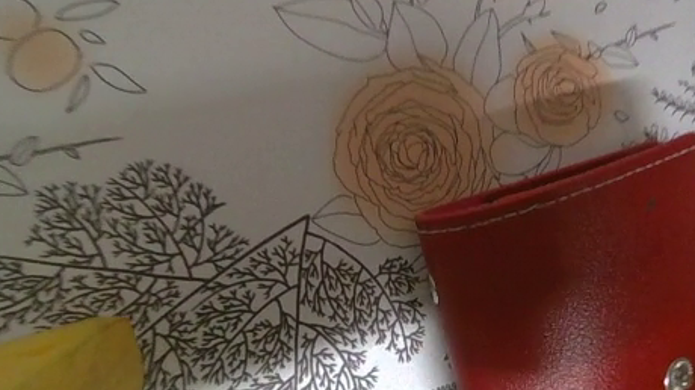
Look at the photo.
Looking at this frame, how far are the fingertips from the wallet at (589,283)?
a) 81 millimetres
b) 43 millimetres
b

